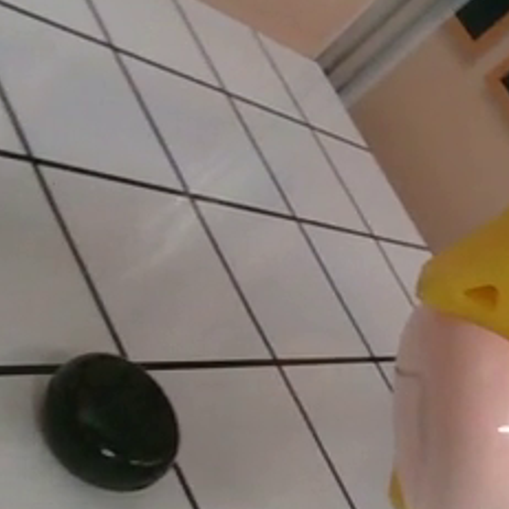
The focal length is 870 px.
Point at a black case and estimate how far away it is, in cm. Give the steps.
Location: (111, 421)
Endpoints: (56, 371), (162, 477)
Apparent size = sqrt((162 - 56)^2 + (477 - 371)^2) = 150 px
Physical size ≈ 4.8 cm
Distance from the camera = focal length * physical size / apparent size = 870 * 4.8 / 150 = 27.8 cm
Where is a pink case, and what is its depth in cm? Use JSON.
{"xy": [463, 424], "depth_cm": 15.1}
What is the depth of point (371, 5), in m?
0.77
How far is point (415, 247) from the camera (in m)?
0.68
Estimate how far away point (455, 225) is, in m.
0.77
